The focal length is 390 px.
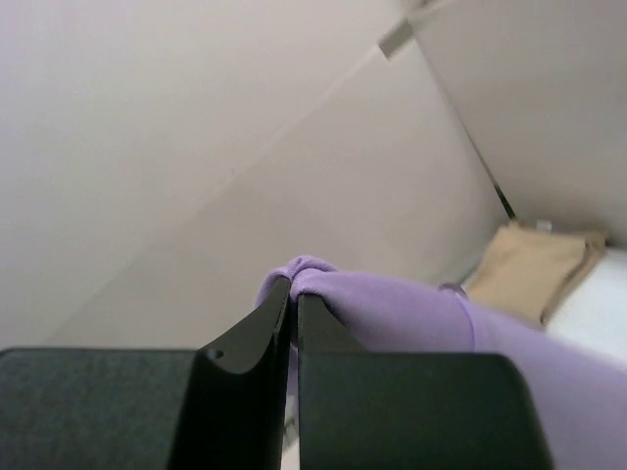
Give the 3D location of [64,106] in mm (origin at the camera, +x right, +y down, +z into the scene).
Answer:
(-402, -217, 611)

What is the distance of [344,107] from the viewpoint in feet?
2.466

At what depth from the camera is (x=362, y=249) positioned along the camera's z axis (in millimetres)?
859

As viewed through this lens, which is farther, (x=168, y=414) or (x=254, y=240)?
(x=254, y=240)

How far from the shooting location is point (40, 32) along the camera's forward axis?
577 mm

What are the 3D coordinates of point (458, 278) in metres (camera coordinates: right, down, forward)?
(0.366, 0.096, 0.972)

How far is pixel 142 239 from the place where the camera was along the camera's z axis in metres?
0.706

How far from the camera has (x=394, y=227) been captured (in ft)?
2.847

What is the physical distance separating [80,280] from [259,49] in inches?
20.73

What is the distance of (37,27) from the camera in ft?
1.884

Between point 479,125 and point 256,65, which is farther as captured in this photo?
point 479,125

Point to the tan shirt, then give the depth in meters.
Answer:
(534, 269), 0.780 meters

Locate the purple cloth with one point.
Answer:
(411,313)

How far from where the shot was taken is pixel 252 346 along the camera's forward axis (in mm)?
82

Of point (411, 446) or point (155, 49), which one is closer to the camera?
point (411, 446)

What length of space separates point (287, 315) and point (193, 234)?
26.25 inches

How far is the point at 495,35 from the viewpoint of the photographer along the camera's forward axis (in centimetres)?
60.3

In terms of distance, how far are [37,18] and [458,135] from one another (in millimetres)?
793

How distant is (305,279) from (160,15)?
66.0 cm
